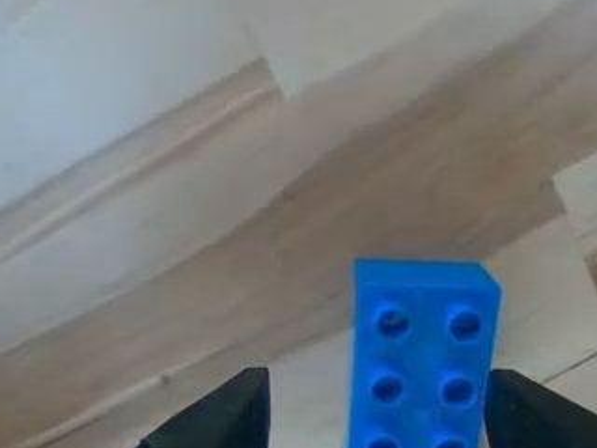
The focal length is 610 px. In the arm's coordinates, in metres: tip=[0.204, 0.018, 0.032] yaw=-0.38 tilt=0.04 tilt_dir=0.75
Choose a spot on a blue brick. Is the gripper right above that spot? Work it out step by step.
Blue brick: pixel (420, 387)
Going straight down, the gripper lands at: (379, 359)
Error right in the picture ≈ 0.009 m
Error up in the picture ≈ -0.006 m
Picture right, in the arm's axes = (cos(yaw), sin(yaw)) = (cos(-0.38), sin(-0.38)) = (0.929, -0.371)
Picture up, in the arm's axes = (-sin(yaw), cos(yaw)) = (0.371, 0.929)
Move = error right × picture right + error up × picture up = 0.009 × (0.929, -0.371) + (-0.006) × (0.371, 0.929) = (0.006, -0.009) m
Target = tip + move = (0.204, 0.018) + (0.006, -0.009) = (0.210, 0.009) m
Distance to move = √(0.006² + (-0.009)²) = 0.011 m
Lined up (within 0.02 m)? 0.011 < 0.02, so yes
